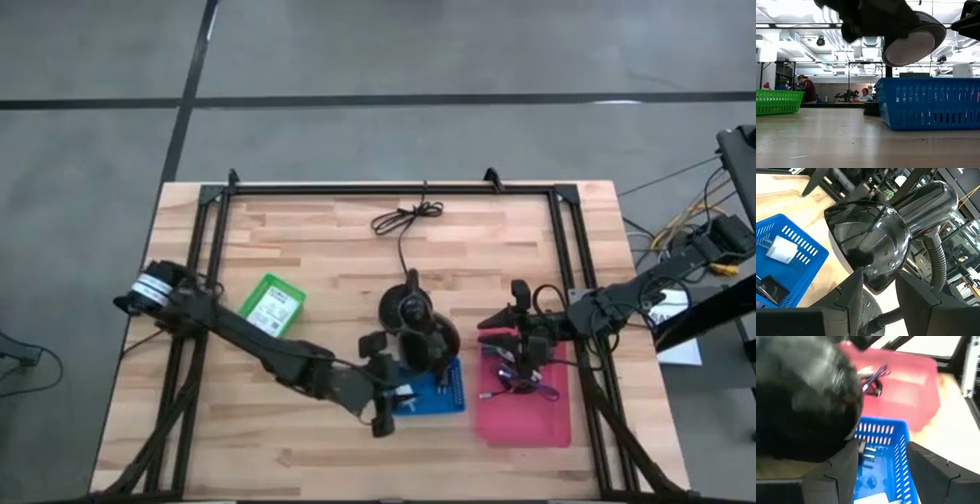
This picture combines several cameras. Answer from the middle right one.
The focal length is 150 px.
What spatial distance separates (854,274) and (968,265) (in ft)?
13.903

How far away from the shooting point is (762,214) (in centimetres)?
31.7

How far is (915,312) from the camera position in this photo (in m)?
0.079

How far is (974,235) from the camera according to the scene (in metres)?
4.242

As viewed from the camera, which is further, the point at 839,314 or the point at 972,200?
the point at 972,200

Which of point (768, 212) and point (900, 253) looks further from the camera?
point (768, 212)

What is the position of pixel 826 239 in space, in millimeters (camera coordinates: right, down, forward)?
(-118, -37, 434)

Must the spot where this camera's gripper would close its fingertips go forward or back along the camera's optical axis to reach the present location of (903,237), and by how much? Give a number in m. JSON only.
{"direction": "forward", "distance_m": 0.065}

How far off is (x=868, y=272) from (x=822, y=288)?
18.3 cm

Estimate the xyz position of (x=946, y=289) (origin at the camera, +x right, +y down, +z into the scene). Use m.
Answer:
(1.678, 0.816, 3.244)

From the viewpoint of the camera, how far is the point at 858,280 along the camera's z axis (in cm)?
8.7

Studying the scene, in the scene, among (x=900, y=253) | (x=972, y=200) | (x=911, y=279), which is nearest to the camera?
(x=911, y=279)

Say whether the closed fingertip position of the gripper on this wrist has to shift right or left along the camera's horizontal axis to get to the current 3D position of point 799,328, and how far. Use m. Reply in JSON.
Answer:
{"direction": "left", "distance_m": 0.026}

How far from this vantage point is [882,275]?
0.165 meters

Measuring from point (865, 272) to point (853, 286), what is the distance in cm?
8.2

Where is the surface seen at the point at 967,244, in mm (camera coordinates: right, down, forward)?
(2857, -208, 4335)

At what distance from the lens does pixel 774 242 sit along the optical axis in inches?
10.00

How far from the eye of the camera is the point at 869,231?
0.534ft

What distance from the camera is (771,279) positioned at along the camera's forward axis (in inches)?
9.18

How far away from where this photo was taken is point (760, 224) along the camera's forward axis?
23.3cm

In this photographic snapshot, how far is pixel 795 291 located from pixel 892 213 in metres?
0.187

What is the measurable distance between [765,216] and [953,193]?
0.353m

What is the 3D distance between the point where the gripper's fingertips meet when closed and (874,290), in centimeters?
6.4

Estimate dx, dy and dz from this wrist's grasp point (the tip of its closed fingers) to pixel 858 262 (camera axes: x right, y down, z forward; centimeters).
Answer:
(-2.1, -0.7, 5.0)

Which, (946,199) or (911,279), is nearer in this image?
(911,279)

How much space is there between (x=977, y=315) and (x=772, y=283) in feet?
0.852

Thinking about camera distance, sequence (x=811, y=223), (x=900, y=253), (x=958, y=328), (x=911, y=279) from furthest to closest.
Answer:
1. (x=811, y=223)
2. (x=900, y=253)
3. (x=911, y=279)
4. (x=958, y=328)
